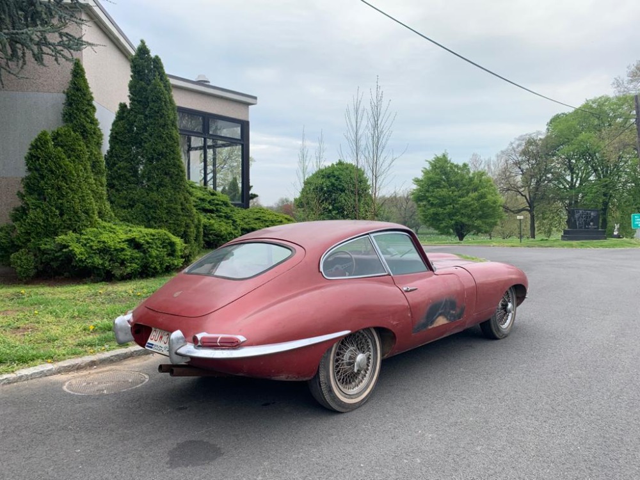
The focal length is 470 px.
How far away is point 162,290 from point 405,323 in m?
1.95

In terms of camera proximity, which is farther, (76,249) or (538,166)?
(538,166)

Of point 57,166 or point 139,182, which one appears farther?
point 139,182

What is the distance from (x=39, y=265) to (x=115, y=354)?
456cm

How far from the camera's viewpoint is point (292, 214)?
20688 mm

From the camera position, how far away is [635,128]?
37.4m

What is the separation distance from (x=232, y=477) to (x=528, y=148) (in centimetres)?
5184

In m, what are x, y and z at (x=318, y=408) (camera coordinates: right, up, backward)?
(-0.01, -1.25, -3.52)

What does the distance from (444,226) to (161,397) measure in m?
46.3

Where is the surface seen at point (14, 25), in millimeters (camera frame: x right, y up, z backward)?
(-5268, 3701, -8141)

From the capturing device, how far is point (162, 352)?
129 inches

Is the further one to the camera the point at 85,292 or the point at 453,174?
the point at 453,174

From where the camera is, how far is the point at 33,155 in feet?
27.1

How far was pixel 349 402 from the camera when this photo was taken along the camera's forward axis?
136 inches

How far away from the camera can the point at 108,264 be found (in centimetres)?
813

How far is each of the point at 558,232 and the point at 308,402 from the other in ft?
205

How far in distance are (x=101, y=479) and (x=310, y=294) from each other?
5.39ft

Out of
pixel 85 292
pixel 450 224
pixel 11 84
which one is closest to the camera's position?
pixel 85 292

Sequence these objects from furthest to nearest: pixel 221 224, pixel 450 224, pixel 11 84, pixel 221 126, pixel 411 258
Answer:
pixel 450 224
pixel 221 126
pixel 221 224
pixel 11 84
pixel 411 258

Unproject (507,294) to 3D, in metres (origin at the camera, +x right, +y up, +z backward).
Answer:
(2.16, -0.62, -5.44)

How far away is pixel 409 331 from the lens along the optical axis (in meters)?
3.88

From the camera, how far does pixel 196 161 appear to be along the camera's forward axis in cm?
1582

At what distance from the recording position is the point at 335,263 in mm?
3732
